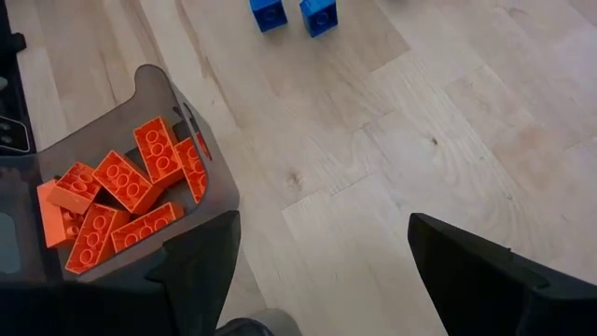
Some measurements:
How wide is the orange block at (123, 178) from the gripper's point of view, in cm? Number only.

3.6

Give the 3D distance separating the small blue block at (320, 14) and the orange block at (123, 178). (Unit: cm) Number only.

25.5

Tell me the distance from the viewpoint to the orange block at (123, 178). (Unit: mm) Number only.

295

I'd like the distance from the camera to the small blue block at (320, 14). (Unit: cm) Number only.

30.6

